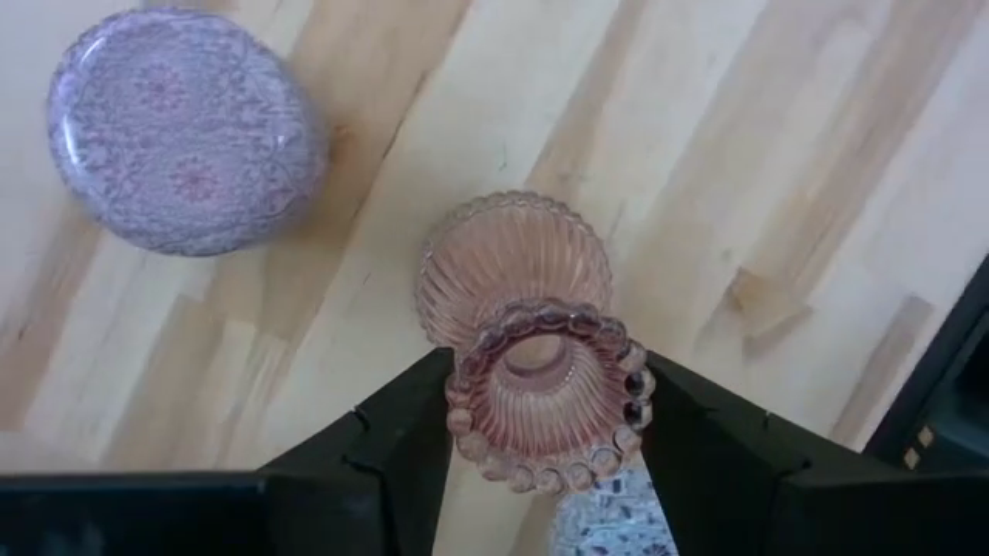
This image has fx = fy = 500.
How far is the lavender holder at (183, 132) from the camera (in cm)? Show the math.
True size ≈ 5.9 cm
Edge pixels: (86, 207), (276, 56)
Size in the image = √((276 − 86)² + (207 − 56)²) = 243 px
Distance = focal length × true size / size in the image = 500 × 5.9 / 243 = 12.1 cm
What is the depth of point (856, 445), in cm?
23.2
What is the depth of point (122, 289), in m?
0.161
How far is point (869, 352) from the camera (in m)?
0.228
